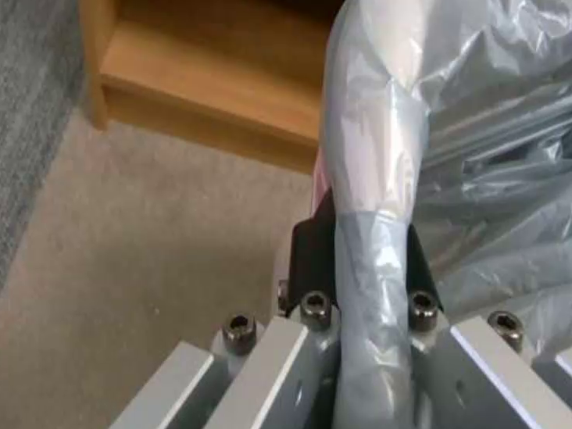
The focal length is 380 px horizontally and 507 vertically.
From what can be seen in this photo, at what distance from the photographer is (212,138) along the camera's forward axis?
1.649ft

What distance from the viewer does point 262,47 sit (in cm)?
52.4

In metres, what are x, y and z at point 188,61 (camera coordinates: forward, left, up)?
(0.474, 0.118, 0.140)

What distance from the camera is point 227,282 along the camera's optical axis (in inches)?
17.55

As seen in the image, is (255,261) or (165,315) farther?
(255,261)

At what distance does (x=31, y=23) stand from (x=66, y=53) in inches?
2.26

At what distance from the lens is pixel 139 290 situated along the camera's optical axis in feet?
1.361

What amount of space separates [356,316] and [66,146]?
0.457m

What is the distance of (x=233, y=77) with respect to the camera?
485 mm

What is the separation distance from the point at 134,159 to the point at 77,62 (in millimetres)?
140

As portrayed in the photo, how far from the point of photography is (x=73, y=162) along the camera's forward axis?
45.4 cm

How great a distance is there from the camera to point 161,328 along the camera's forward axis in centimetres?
40.5

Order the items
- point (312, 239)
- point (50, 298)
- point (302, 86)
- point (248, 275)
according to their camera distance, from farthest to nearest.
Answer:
point (302, 86), point (248, 275), point (50, 298), point (312, 239)

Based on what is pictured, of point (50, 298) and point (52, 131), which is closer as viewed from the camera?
point (50, 298)

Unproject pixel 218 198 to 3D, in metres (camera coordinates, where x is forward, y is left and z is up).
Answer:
(0.487, 0.084, 0.016)

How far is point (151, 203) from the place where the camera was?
459mm

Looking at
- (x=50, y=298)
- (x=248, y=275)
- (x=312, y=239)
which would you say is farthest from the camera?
(x=248, y=275)

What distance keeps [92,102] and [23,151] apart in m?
0.083

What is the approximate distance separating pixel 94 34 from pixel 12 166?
5.74 inches

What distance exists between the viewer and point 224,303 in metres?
0.435

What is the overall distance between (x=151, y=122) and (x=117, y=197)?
0.277 feet

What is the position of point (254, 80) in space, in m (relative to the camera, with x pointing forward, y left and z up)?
(0.494, 0.040, 0.128)

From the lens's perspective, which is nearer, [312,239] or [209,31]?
[312,239]
